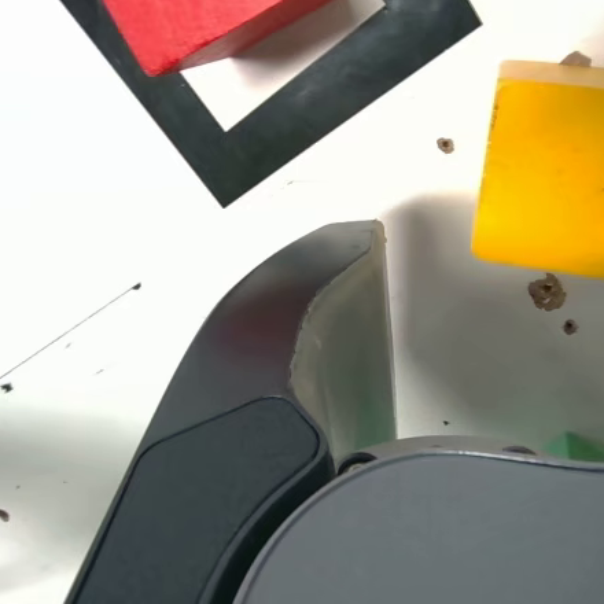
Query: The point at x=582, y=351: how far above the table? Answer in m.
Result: 0.000 m
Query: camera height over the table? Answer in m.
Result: 0.154 m
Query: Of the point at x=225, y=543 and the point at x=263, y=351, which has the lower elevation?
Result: The point at x=263, y=351
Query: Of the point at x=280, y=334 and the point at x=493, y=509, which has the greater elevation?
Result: The point at x=493, y=509
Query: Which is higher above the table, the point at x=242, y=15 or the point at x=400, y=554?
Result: The point at x=400, y=554
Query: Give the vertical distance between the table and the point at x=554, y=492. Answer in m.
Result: 0.112 m
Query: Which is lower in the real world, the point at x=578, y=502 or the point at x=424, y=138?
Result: The point at x=424, y=138
